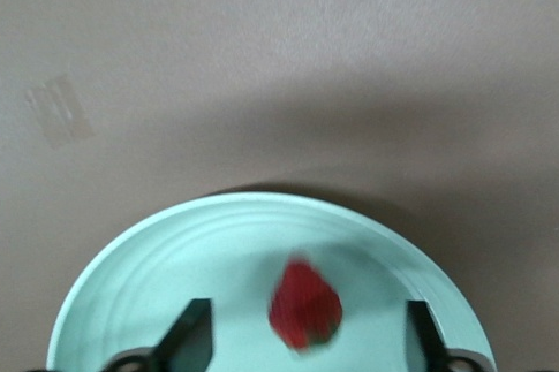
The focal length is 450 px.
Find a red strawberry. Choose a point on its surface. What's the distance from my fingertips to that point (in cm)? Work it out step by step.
Where the fingertips would meet: at (308, 318), depth ~ 16.4 cm
Red strawberry: at (306, 312), depth ~ 18.1 cm
Ahead = object depth - fingertip depth = 18.1 - 16.4 = 1.7 cm
Right of the fingertips ~ -0.2 cm
Down from the fingertips ~ 0.4 cm
Straight-line distance = sqrt(ahead**2 + right**2 + down**2) = sqrt(1.7**2 + (-0.2)**2 + 0.4**2) = 1.8 cm
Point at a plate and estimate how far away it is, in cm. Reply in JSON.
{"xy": [219, 248], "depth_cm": 19.9}
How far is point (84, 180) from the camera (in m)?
0.203
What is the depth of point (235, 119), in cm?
19.4
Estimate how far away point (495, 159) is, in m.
0.192
